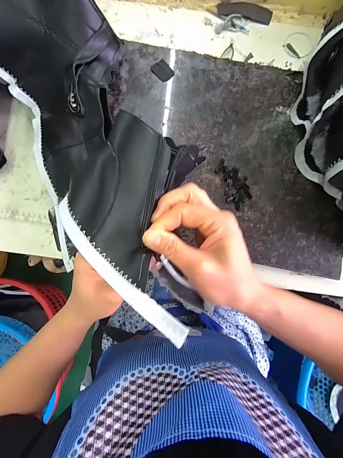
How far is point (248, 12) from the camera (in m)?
0.411
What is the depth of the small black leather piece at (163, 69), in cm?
38.8
